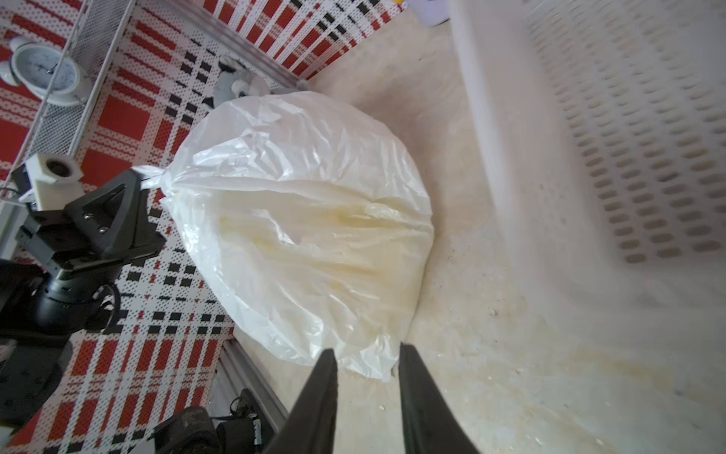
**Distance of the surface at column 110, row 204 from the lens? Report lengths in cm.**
28.5 cm.

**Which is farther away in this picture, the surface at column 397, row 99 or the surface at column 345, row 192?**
The surface at column 397, row 99.

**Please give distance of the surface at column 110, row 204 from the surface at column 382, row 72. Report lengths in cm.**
45.2 cm.

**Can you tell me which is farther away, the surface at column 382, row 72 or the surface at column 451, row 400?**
The surface at column 382, row 72.

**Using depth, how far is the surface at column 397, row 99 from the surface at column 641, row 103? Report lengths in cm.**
30.5 cm.

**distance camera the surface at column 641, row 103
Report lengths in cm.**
20.0 cm.

